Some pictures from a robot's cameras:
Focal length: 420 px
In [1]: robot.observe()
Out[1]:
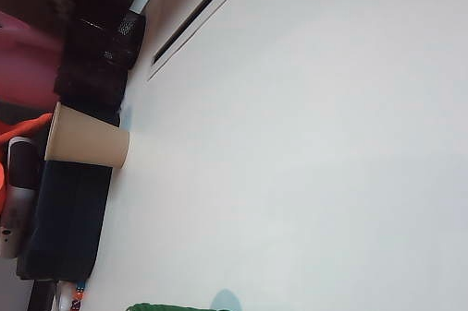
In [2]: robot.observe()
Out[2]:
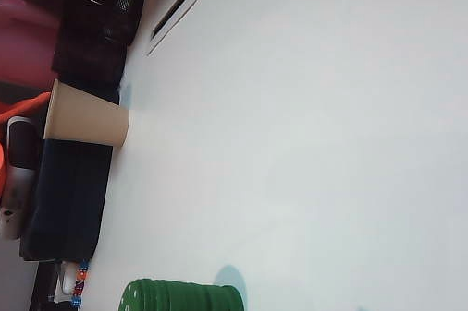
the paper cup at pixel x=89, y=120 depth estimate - 516 mm
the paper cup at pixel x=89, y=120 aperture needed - 58 mm
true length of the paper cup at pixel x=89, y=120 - 93 mm
